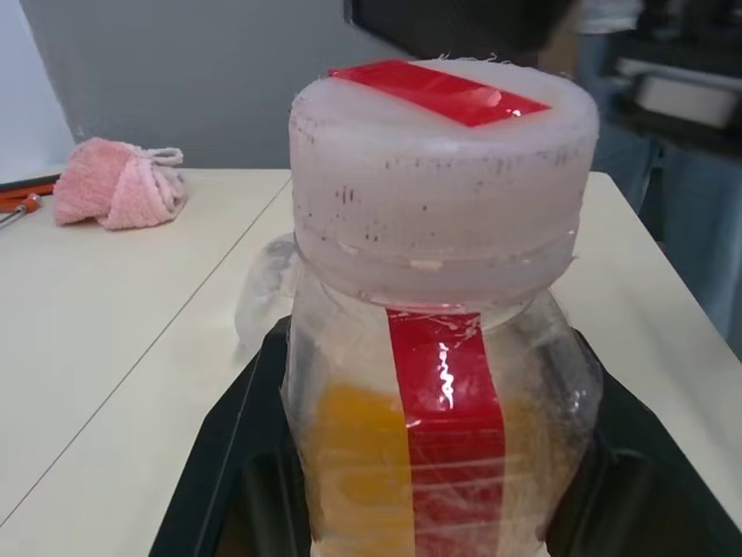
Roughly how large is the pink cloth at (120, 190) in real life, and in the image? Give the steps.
Actual size ≈ 9.5 cm
Opposite edges: (117, 230), (125, 143)
Apparent size = √((125 - 117)² + (230 - 143)²) = 87 px
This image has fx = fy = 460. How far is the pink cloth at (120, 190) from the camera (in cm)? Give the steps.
Depth = focal length · actual size / apparent size = 460 · 9.5 / 87 = 50.2 cm
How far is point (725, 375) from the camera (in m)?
0.285
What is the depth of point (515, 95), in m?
0.063
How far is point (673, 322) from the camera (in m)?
0.330
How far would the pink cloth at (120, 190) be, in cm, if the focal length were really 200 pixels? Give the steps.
Depth = focal length · actual size / apparent size = 200 · 9.5 / 87 = 21.8 cm
